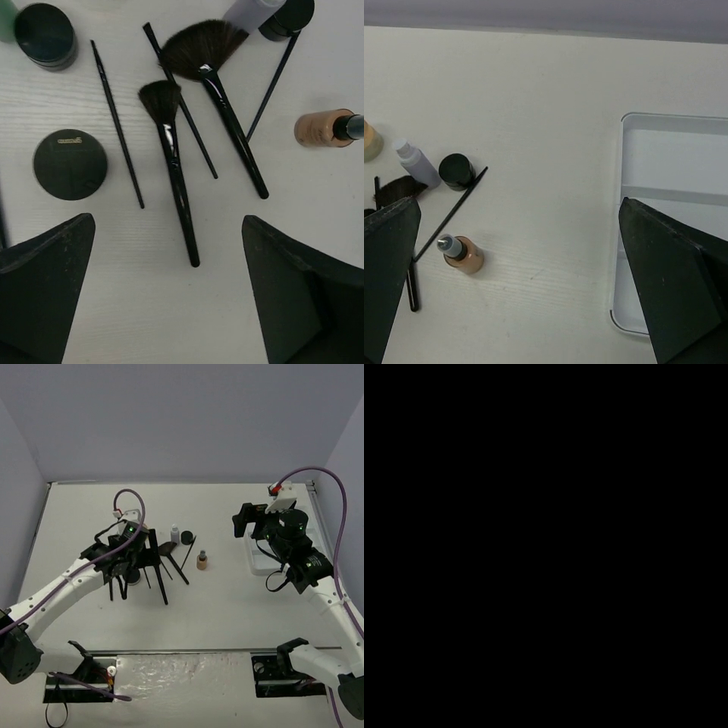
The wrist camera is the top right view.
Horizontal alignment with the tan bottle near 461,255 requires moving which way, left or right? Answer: left
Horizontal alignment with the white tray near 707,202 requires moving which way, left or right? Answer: right
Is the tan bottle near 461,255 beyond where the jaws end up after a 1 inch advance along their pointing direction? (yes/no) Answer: yes
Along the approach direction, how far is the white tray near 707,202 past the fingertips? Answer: about 0.148 meters
